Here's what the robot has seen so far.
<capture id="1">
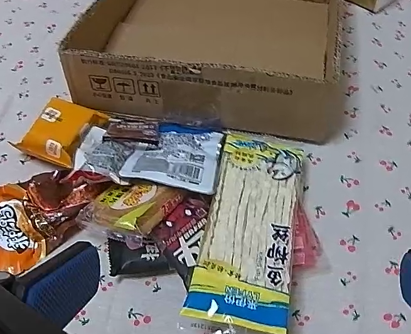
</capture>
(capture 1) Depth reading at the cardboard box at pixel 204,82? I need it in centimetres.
39.9
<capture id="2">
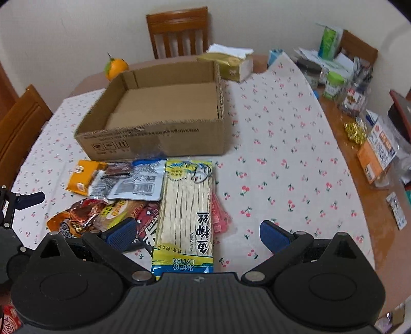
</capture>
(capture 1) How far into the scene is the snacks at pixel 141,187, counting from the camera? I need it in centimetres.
36.0
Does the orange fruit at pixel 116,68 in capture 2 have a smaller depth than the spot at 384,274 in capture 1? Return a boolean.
false
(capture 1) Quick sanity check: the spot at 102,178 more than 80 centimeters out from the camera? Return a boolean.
false
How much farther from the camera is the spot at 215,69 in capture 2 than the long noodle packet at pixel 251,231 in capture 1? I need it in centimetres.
5.5
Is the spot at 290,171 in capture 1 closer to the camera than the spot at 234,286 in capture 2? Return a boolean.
false
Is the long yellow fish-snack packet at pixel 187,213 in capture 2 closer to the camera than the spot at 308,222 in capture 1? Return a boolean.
true
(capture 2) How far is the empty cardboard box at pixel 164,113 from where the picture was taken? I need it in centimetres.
38.2
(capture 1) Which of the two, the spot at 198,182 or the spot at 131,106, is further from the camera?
spot at 131,106
